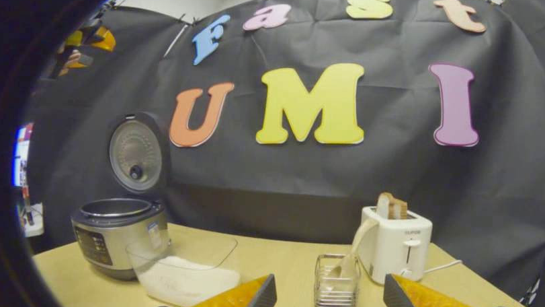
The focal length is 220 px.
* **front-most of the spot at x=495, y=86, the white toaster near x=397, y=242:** the white toaster near x=397, y=242
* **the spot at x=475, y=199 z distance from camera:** 450 mm
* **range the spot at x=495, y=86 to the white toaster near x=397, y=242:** 721 mm
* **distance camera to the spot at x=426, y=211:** 511 mm
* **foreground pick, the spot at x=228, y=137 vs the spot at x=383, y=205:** the spot at x=383, y=205
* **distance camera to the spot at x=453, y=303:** 56 mm
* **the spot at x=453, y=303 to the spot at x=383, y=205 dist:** 438 mm
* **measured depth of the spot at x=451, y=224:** 472 mm
